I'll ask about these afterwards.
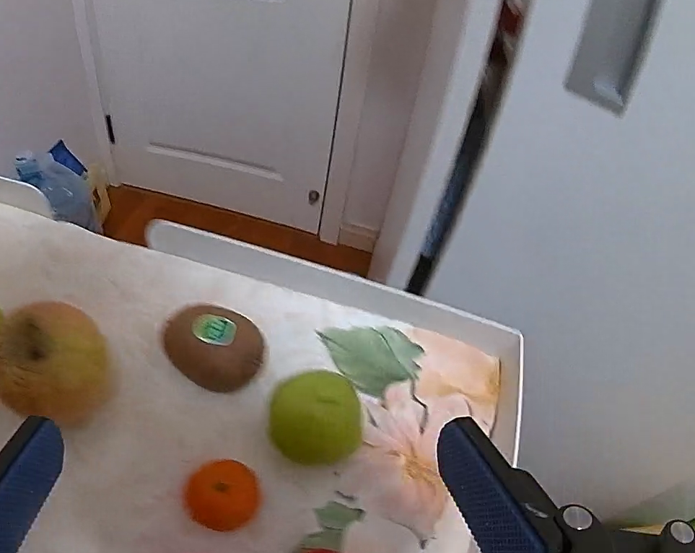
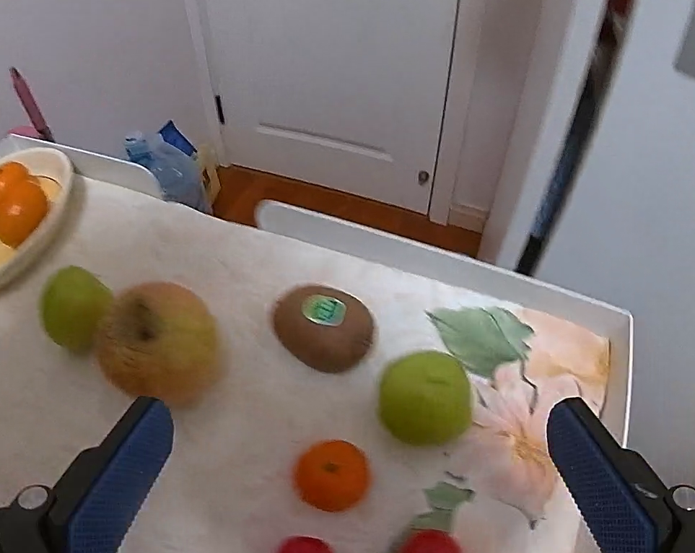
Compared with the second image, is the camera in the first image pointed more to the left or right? right
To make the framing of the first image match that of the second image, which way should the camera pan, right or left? left
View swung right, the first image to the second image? no
